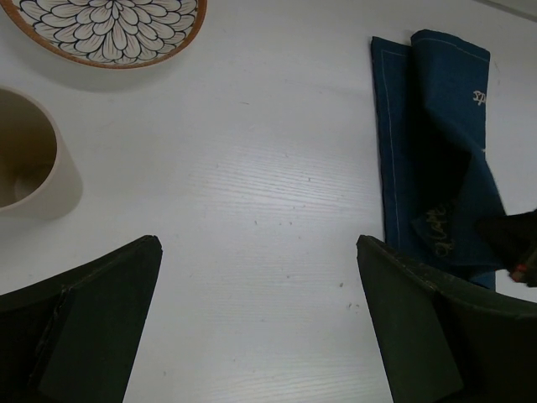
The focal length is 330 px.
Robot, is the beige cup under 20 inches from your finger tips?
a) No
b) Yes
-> b) Yes
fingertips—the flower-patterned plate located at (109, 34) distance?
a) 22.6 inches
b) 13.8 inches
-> b) 13.8 inches
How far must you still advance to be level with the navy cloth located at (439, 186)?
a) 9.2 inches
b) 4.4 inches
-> a) 9.2 inches
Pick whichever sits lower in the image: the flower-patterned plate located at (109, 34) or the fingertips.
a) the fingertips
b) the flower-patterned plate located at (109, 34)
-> a) the fingertips
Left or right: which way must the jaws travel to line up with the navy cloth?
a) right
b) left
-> a) right
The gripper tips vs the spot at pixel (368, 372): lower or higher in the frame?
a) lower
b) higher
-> b) higher
